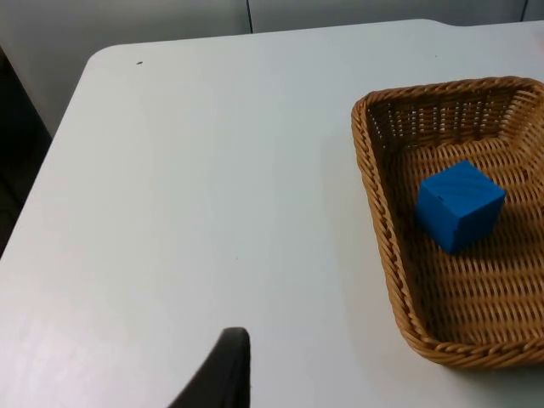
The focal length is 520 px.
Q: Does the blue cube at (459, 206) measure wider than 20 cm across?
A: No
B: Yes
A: A
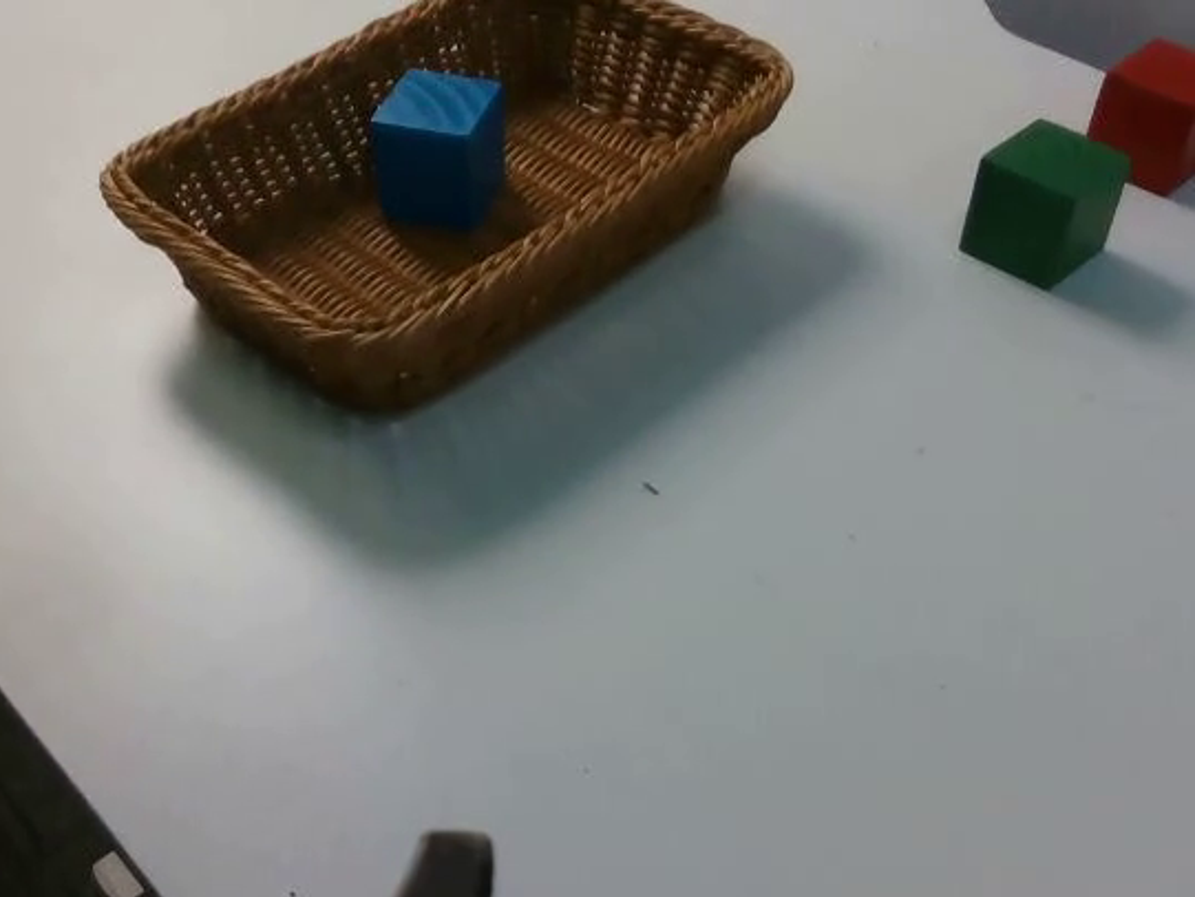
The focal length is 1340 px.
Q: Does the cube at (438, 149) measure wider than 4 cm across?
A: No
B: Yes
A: B
